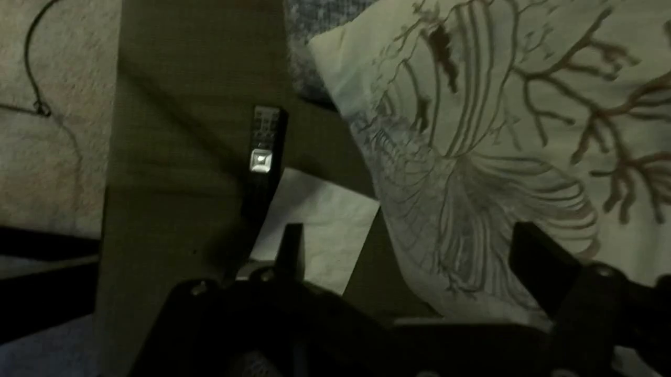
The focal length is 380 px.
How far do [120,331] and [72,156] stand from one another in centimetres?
81.5

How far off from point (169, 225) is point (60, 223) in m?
0.83

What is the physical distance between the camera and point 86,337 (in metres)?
1.14

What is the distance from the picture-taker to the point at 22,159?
1.23 meters

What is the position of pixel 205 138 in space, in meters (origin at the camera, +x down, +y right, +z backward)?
(-0.089, -0.223, -0.647)

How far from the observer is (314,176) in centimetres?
63.2

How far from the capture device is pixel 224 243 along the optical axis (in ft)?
2.10

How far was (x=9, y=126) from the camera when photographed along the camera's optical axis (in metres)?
1.24

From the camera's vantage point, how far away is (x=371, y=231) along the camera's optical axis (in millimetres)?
616

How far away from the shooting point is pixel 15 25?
4.066ft

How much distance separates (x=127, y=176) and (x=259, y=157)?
0.24 metres

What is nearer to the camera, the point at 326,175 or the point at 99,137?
the point at 326,175

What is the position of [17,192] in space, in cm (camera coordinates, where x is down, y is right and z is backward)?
(0.4, -102.9, -123.4)

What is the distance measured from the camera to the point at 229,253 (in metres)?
0.64

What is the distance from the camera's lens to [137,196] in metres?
0.66

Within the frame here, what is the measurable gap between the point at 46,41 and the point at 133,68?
850 mm

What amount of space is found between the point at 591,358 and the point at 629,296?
0.166ft

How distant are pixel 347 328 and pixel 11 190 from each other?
1.56 metres

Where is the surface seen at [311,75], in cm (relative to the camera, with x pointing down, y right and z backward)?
(-17.3, -4.1, -57.1)

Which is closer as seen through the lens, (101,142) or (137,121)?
(137,121)
